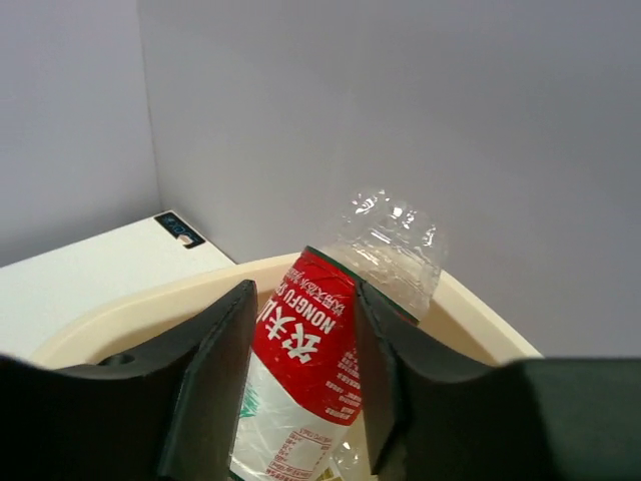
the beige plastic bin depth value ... 0.197 metres
